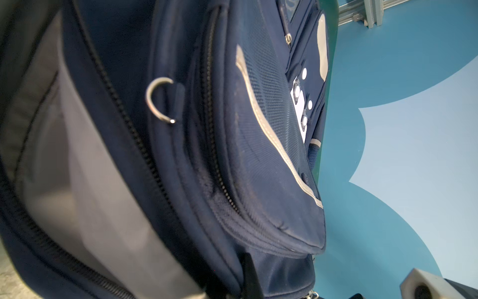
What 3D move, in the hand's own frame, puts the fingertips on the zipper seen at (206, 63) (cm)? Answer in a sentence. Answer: Measured from the fingertips in the tool frame, the zipper seen at (206, 63) lies 1.2 centimetres left, 8.8 centimetres up and 1.0 centimetres forward.
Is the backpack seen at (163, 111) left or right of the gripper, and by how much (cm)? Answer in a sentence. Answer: The left-right offset of the backpack seen at (163, 111) with respect to the end effector is 2.8 centimetres left.
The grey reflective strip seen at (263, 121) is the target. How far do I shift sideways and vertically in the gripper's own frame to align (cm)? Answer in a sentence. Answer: The in-plane displacement from the gripper axis to the grey reflective strip seen at (263, 121) amounts to 1.4 centimetres right and 6.2 centimetres up.
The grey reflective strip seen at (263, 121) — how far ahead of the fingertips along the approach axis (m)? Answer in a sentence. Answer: To be level with the grey reflective strip seen at (263, 121), the gripper must still advance 0.028 metres.
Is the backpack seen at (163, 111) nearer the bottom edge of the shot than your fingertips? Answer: No.
